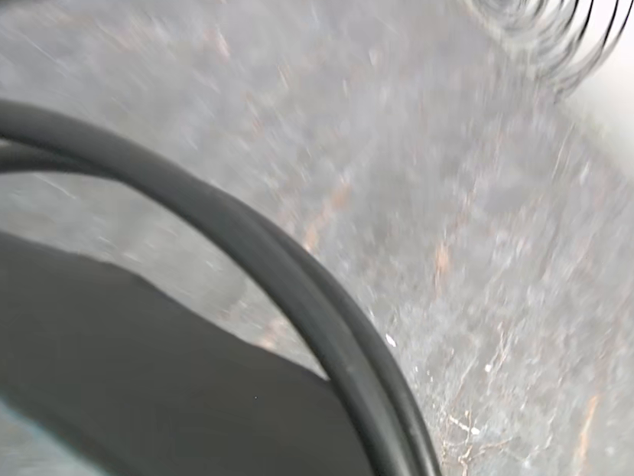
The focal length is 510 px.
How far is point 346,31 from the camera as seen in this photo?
52.6cm

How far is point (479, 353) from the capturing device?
391mm

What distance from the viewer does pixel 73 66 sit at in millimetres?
451

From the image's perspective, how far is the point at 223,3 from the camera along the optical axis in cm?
51.2

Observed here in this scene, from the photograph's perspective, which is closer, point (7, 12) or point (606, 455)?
point (606, 455)

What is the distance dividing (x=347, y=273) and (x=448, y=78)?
0.796 ft

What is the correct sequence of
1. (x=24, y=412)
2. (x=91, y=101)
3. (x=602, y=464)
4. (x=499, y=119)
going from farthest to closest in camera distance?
(x=499, y=119) > (x=91, y=101) > (x=602, y=464) > (x=24, y=412)

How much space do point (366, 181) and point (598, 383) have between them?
10.13 inches

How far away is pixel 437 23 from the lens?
558 mm

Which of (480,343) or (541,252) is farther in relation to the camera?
(541,252)

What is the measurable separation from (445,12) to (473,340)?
36.0 cm

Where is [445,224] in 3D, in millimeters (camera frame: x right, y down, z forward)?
(116, -10, 442)

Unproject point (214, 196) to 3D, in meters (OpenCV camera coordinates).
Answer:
(-0.015, -0.006, 0.086)

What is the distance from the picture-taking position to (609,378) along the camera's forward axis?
15.63 inches

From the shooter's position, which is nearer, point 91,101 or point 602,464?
point 602,464

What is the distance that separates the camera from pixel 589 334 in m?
0.41

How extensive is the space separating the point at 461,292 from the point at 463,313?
0.02m

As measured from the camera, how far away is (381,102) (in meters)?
0.49

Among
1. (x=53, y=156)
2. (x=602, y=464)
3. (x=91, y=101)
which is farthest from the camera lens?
(x=91, y=101)

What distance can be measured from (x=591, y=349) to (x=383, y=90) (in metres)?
0.30

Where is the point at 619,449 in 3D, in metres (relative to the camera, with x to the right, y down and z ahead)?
(0.246, 0.161, 0.370)

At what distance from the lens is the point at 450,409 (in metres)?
0.37
